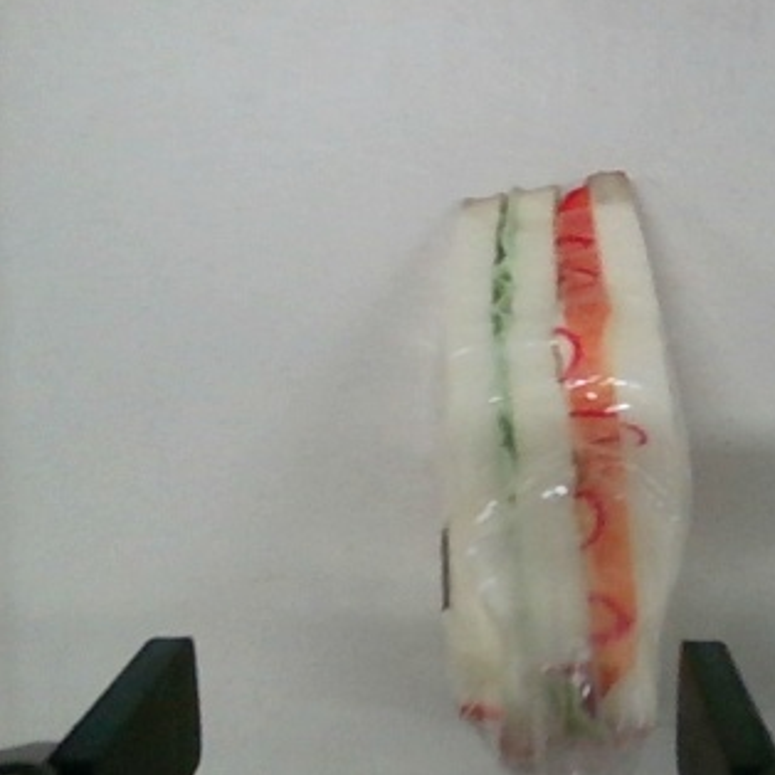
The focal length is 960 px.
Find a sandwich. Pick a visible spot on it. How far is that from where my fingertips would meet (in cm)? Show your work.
Where the fingertips would meet: at (444, 665), depth ≈ 16.3 cm
Sandwich: at (556, 519), depth ≈ 18.6 cm
Forward = object depth - fingertip depth = 18.6 - 16.3 = 2.3 cm
Right of the fingertips ≈ 2.0 cm
Down from the fingertips ≈ -2.1 cm
Total distance = √(forward² + right² + down²) = √(2.3² + 2.0² + (-2.1)²) = 3.7 cm
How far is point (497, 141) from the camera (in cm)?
26.3
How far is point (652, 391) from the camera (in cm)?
20.3
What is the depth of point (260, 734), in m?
0.282
